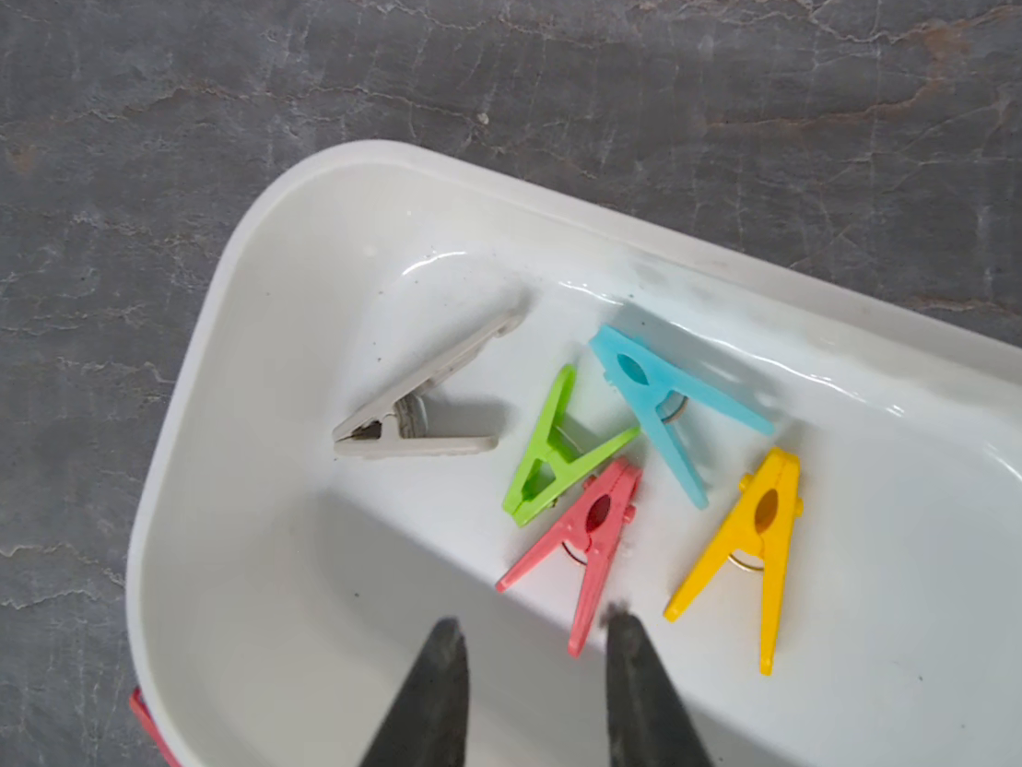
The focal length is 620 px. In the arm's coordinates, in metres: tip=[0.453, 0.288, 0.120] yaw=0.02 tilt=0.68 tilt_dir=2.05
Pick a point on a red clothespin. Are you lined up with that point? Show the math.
Red clothespin: at (593, 519)
Where the gripper would land if lowered straight down: (638, 532)
Offset right in the picture ≈ -0.013 m
Offset up in the picture ≈ 0.003 m
Picture right, in the arm's axes = (cos(yaw), sin(yaw)) = (cos(0.02), sin(0.02)) = (1.000, 0.020)
Picture up, in the arm's axes = (-sin(yaw), cos(yaw)) = (-0.020, 1.000)
Move = offset right * picture right + offset up * picture up = -0.013 * (1.000, 0.020) + 0.003 * (-0.020, 1.000) = (-0.013, 0.003) m
Target = tip + move = (0.453, 0.288) + (-0.013, 0.003) = (0.440, 0.291) m
Length of the move = sqrt((-0.013)^2 + 0.003^2) = 0.013 m
Lined up (within 0.02 m)? 0.013 < 0.02, so yes
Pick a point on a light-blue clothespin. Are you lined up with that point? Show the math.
Light-blue clothespin: at (636, 370)
Where the gripper would land if lowered straight down: (638, 532)
Offset right in the picture ≈ 0.001 m
Offset up in the picture ≈ 0.045 m
Picture right, in the arm's axes = (cos(yaw), sin(yaw)) = (cos(0.02), sin(0.02)) = (1.000, 0.020)
Picture up, in the arm's axes = (-sin(yaw), cos(yaw)) = (-0.020, 1.000)
Move = offset right * picture right + offset up * picture up = 0.001 * (1.000, 0.020) + 0.045 * (-0.020, 1.000) = (0.000, 0.045) m
Target = tip + move = (0.453, 0.288) + (0.000, 0.045) = (0.453, 0.333) m
Length of the move = sqrt(0.000^2 + 0.045^2) = 0.045 m
Lined up (within 0.02 m)? 0.045 >= 0.02, so no
